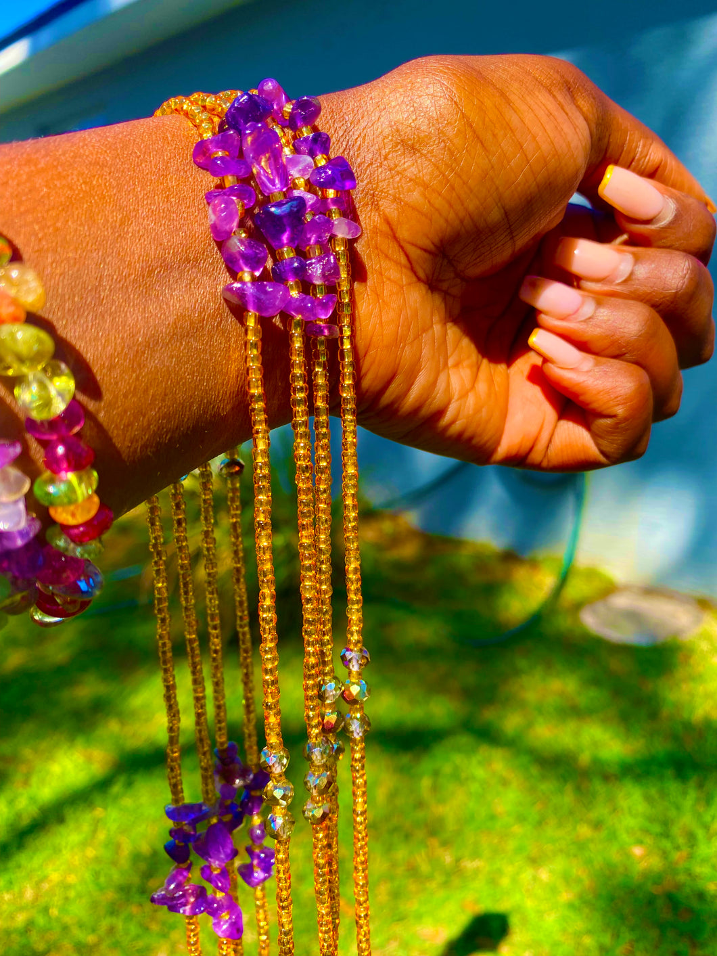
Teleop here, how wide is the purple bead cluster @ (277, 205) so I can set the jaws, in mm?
about 25mm
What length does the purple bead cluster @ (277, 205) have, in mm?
about 44mm
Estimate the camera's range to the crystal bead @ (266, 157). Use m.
about 0.184m
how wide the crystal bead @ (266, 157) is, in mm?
about 6mm
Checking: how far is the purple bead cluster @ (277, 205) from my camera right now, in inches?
about 7.2in
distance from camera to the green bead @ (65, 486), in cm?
about 16.7cm
